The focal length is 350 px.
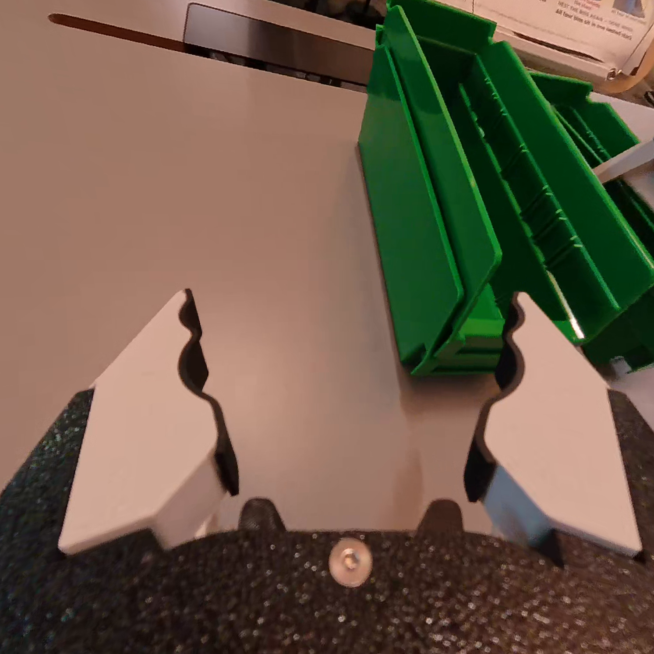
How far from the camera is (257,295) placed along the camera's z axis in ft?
0.876

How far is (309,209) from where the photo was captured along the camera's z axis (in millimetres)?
319

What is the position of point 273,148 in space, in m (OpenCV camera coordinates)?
(-0.051, -0.176, 0.346)

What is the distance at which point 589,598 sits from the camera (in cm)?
4.6

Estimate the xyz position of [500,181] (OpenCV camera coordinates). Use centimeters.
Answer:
(14.1, -11.9, 27.3)

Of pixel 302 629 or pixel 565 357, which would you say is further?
pixel 565 357

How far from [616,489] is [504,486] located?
0.062 ft

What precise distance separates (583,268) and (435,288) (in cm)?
9.6

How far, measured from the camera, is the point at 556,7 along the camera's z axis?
1.139 feet

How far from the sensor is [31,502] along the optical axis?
2.58 inches

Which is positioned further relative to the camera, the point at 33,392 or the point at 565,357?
the point at 33,392

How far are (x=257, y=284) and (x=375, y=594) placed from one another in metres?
0.242

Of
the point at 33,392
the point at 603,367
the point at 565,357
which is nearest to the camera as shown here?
the point at 565,357

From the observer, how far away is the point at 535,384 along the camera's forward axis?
8.2 cm

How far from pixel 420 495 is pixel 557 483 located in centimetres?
18.1

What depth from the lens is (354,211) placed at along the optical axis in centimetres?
33.1

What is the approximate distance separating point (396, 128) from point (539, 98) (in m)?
0.108

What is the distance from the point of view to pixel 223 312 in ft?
0.835

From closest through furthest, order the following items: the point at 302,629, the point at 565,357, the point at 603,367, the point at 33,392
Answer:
the point at 302,629
the point at 565,357
the point at 33,392
the point at 603,367

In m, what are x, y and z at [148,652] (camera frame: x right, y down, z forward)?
(-0.021, 0.038, 0.045)

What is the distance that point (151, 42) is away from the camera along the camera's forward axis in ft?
1.283

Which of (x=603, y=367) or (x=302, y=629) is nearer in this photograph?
(x=302, y=629)

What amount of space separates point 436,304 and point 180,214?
21.1 centimetres
